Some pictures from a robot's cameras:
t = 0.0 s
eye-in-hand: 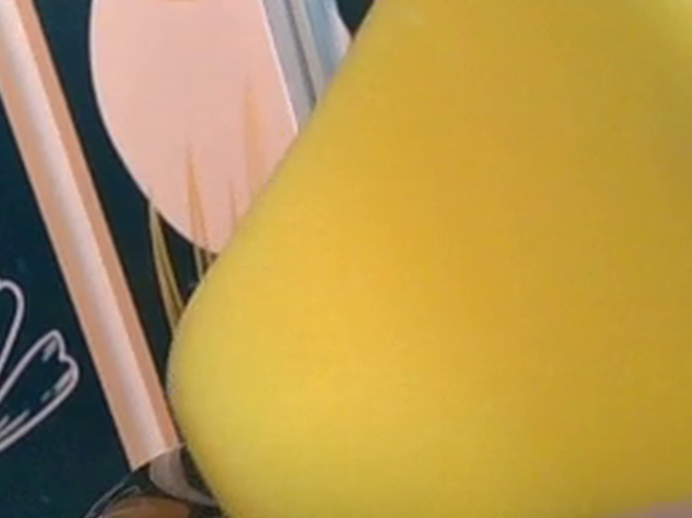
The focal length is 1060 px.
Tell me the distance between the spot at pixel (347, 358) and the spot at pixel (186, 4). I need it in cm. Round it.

73 centimetres.

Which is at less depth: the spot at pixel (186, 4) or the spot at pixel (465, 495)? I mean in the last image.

The spot at pixel (465, 495).

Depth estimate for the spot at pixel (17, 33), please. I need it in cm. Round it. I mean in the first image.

64 centimetres.

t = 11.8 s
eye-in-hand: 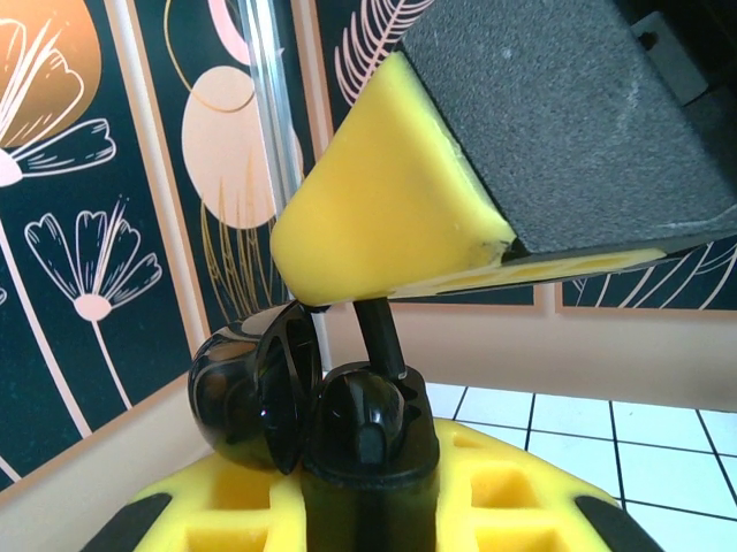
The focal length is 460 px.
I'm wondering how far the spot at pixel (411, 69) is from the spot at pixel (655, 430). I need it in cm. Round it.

64 centimetres.

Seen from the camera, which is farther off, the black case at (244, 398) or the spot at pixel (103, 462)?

The spot at pixel (103, 462).

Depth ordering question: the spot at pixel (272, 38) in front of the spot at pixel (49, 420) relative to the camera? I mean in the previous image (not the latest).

No.

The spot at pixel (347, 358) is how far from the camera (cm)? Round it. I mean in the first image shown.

5 centimetres.

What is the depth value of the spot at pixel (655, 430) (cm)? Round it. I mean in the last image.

56 centimetres.

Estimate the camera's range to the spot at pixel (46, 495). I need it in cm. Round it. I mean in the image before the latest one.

60 centimetres.

